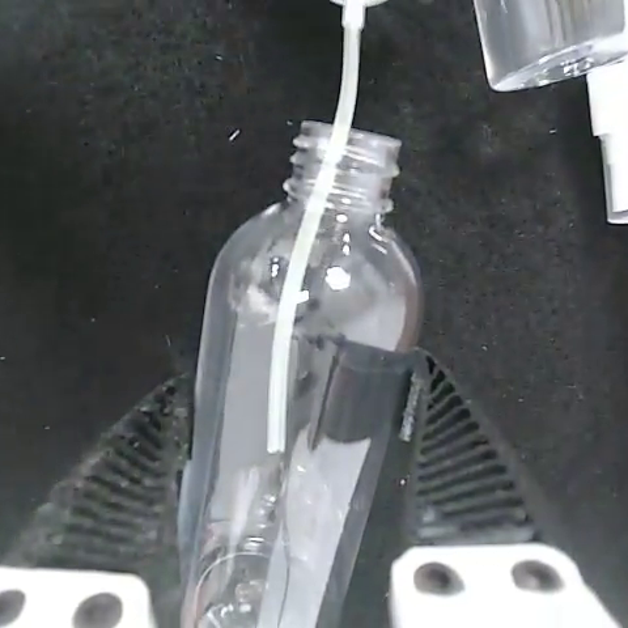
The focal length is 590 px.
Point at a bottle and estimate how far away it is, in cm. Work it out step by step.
Pixel: (263, 537)
Opposite edges: (198, 367), (404, 396)
Apparent size = sqrt((404 - 198)**2 + (396 - 367)**2) = 208 px
True size ~ 4.2 cm
Distance from the camera = focal length * true size / apparent size = 590 * 4.2 / 208 = 11.9 cm
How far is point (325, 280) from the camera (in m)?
0.111
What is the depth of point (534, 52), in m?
0.139
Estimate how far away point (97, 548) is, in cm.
8.5
